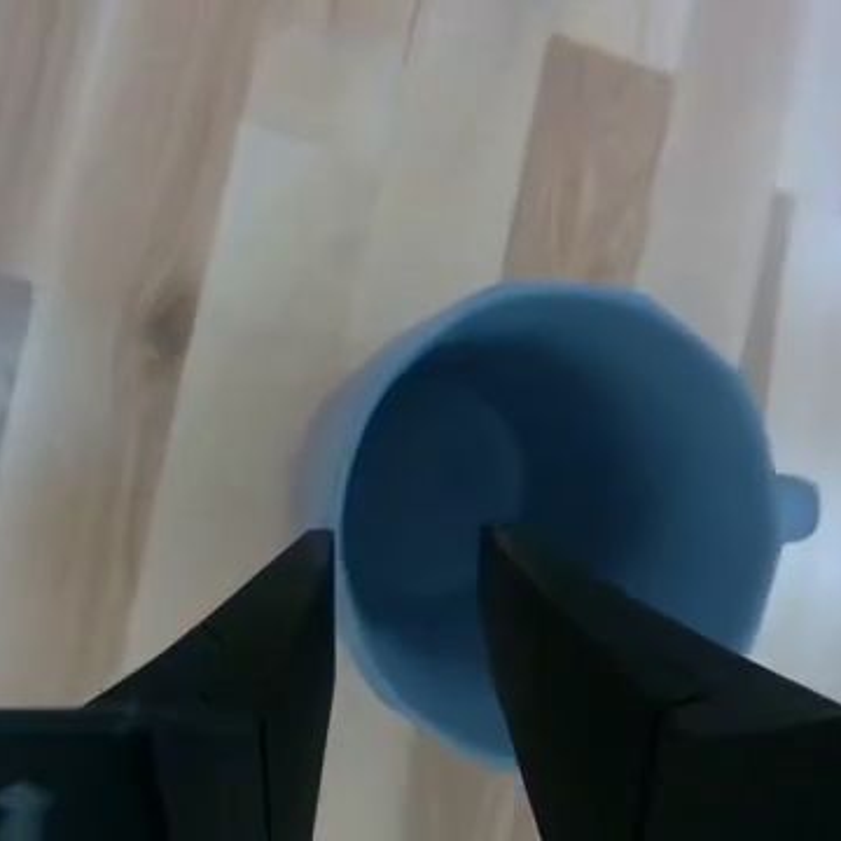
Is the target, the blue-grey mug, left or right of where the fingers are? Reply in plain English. I'd say right.
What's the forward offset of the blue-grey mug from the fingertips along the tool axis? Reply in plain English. Approx. 10.5 cm.
